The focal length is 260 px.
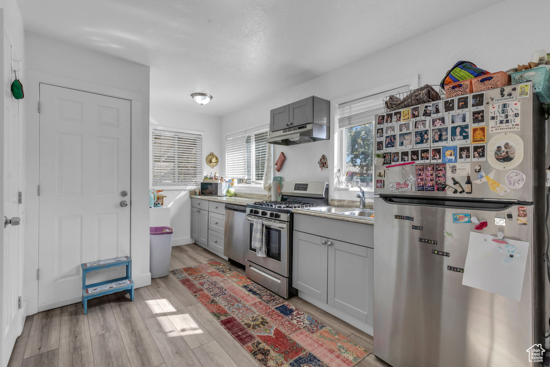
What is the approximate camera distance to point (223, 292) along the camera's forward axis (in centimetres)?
290

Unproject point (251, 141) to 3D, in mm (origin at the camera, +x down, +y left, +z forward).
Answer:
(-770, 434, 4703)

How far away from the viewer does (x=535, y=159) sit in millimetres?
1292

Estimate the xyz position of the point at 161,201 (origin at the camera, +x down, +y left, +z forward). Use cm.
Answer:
(30, 192, 439)

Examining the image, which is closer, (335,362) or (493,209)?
(493,209)

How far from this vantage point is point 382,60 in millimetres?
2668

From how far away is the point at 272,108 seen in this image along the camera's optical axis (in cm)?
418

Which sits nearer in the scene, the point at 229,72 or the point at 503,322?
the point at 503,322

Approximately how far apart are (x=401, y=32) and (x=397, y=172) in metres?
1.49

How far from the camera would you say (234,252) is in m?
3.68

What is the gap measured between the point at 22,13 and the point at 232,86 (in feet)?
7.14

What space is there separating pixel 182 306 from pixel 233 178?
2912 mm

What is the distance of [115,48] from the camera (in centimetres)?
270

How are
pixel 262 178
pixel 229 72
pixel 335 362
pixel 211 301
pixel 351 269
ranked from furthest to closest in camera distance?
1. pixel 262 178
2. pixel 229 72
3. pixel 211 301
4. pixel 351 269
5. pixel 335 362

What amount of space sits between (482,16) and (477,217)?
1.73m

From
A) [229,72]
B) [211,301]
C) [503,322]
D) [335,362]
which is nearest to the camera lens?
[503,322]

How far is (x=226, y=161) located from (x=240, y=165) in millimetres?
482

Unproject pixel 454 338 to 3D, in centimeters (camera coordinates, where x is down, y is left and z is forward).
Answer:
(86, -99, 143)

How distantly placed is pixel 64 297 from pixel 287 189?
8.97 ft

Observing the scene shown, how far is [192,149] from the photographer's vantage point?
16.8 ft

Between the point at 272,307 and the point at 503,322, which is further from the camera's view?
the point at 272,307

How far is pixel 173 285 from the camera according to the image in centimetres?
309

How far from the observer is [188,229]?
16.5 ft
